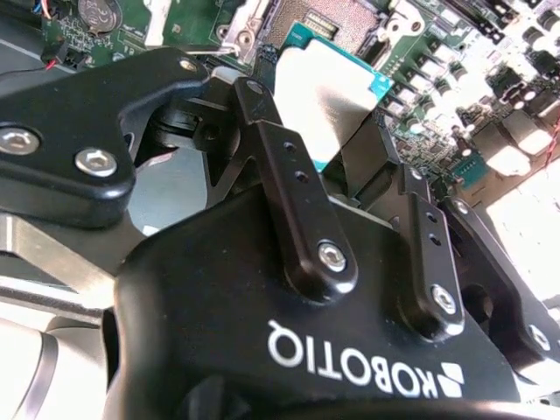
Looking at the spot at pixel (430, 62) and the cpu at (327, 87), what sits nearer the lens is the cpu at (327, 87).
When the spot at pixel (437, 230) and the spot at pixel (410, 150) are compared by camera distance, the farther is the spot at pixel (410, 150).
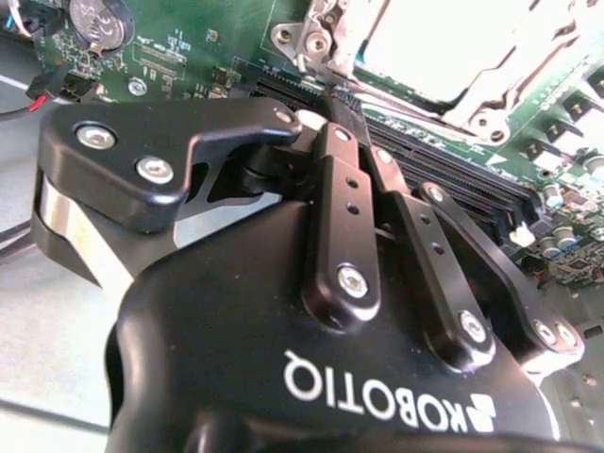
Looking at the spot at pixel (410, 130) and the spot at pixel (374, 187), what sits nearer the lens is the spot at pixel (374, 187).
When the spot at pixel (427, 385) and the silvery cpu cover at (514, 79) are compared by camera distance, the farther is the silvery cpu cover at (514, 79).
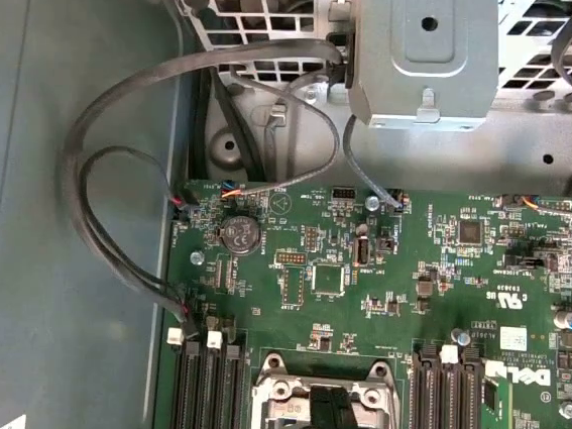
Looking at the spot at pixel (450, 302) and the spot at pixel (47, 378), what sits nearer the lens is the spot at pixel (47, 378).
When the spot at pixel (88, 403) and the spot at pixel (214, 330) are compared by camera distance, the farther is the spot at pixel (214, 330).
